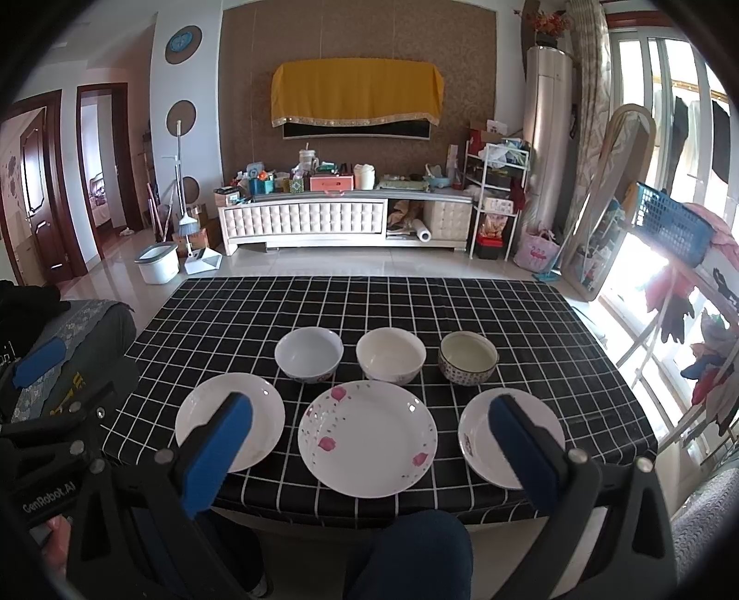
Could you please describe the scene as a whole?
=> The photograph shows a living room with a table in the foreground, on which three bowls stand behind three plates. A long, low cabinet covered with assorted household items stands against the far wall, and laundry hangs near the bright glass doors on the right. Dark gripper jaws with blue pads reach in from both sides of the view.
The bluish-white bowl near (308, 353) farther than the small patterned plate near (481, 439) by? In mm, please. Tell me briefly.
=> It's 117 mm deeper.
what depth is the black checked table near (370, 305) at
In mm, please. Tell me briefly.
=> Close to 642 mm.
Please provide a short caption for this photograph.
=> Bowls and plates are arranged on a table in a living room, with gripper jaws in the foreground.
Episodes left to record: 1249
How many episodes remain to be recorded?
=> 1249 episodes.
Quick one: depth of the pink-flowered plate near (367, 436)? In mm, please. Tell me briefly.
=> Roughly 372 mm from the viewpoint.
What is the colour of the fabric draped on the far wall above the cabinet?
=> Mustard yellow.
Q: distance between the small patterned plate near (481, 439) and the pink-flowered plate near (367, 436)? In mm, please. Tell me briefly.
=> Best guess: 165 mm.
